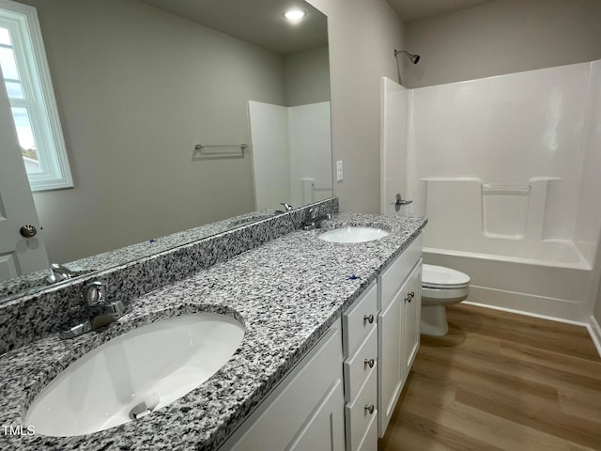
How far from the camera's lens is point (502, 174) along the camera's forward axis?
2.71 meters

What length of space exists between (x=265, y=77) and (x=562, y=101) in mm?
2398

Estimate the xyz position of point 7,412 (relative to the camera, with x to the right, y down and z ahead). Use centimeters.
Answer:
(-46, 30, 50)

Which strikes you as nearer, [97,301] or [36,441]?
[36,441]

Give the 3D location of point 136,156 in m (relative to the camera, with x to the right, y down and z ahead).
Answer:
(-0.48, -0.20, 0.92)

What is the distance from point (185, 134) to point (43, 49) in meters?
0.41

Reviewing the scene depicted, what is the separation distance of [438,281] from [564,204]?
4.44 ft

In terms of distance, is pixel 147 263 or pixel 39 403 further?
pixel 147 263

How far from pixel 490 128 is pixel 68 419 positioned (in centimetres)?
318

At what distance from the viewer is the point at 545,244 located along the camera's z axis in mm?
2617

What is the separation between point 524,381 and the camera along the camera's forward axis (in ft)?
5.67

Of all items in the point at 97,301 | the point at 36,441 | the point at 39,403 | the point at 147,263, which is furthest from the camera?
the point at 147,263

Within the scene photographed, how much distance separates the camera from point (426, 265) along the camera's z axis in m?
2.39

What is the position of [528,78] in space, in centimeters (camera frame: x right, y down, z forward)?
(180, -116, 249)

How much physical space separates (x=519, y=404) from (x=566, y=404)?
222 millimetres

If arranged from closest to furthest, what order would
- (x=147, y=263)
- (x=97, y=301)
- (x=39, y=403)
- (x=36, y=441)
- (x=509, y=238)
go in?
(x=36, y=441) < (x=39, y=403) < (x=97, y=301) < (x=147, y=263) < (x=509, y=238)

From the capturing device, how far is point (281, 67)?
1.49 metres

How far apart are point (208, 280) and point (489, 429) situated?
146 centimetres

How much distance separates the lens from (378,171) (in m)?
2.47

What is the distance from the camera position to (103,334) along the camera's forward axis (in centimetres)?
72

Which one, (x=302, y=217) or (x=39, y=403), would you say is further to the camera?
(x=302, y=217)

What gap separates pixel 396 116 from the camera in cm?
267

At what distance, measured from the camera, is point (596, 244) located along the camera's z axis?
2.10 metres
